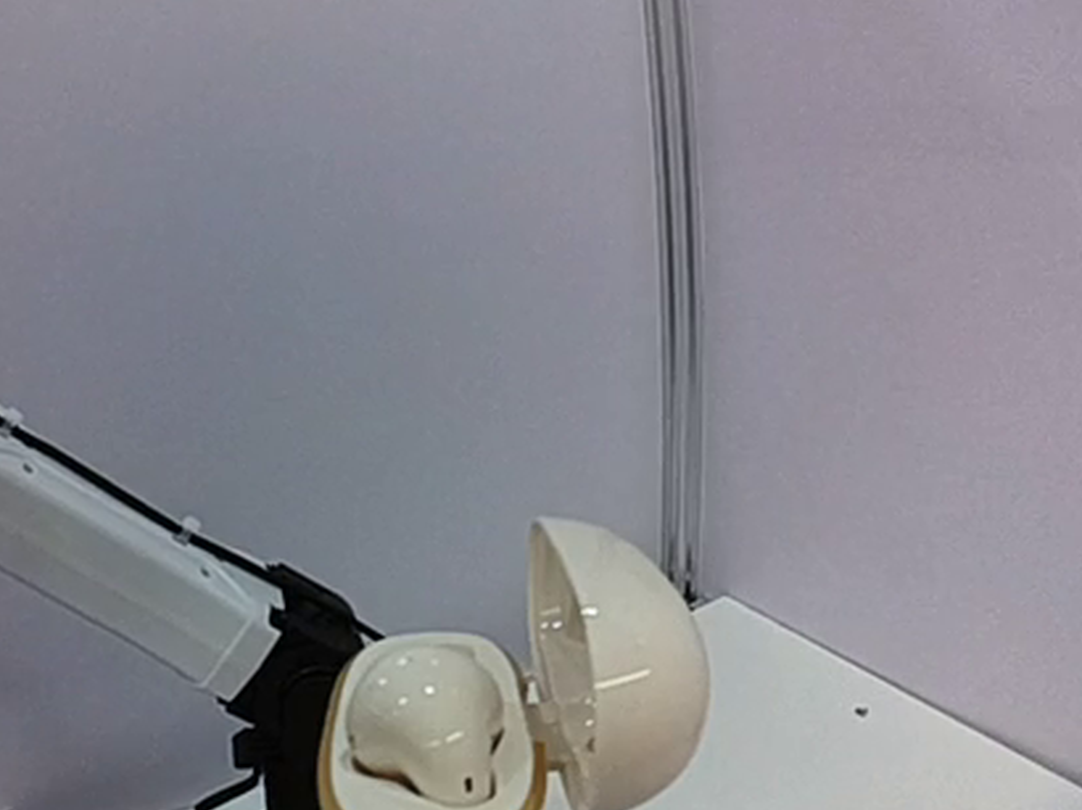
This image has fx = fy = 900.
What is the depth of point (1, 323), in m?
0.595
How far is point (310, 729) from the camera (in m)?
0.409
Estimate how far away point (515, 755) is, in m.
0.083
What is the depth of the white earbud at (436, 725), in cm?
8.7
